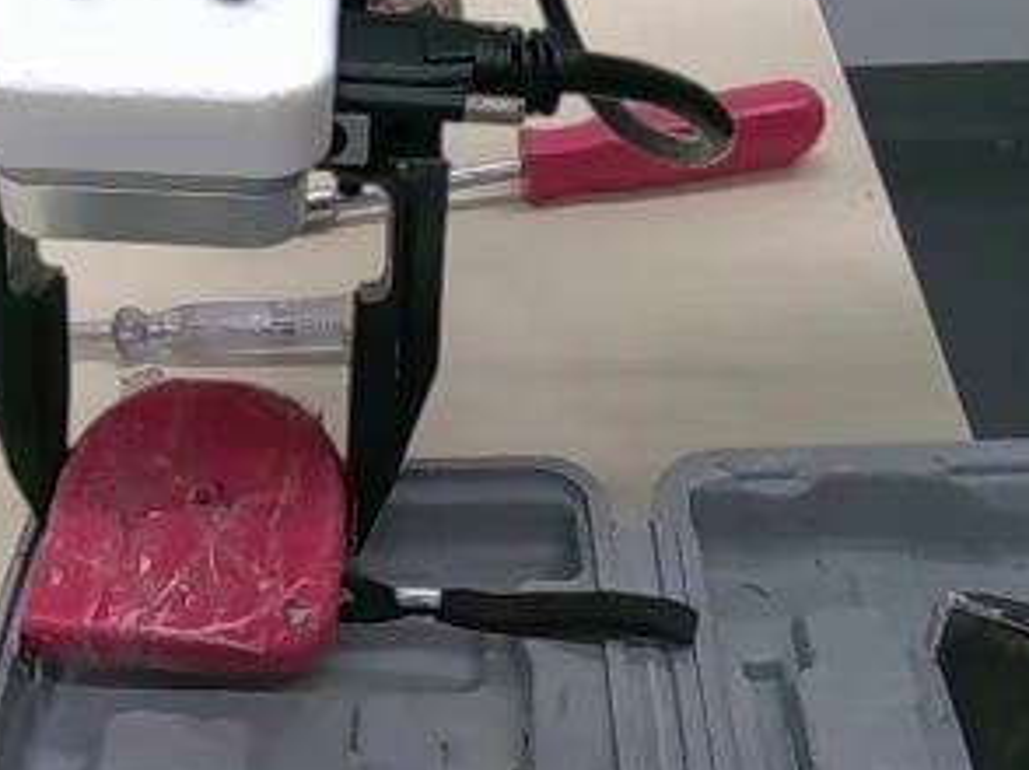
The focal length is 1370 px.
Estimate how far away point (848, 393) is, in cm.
32.0
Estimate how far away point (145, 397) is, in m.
0.270
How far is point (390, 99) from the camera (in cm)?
19.4
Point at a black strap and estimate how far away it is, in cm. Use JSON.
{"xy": [586, 617], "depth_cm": 25.0}
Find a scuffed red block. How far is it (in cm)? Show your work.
Position in the image: (194, 530)
Opposite edges: (51, 517), (344, 538)
Span in pixels = √((344 - 51)² + (538 - 517)²) = 294 px
Physical span ≈ 5.6 cm
Depth = focal length · physical span / span in pixels = 1370 · 5.6 / 294 = 26.1 cm
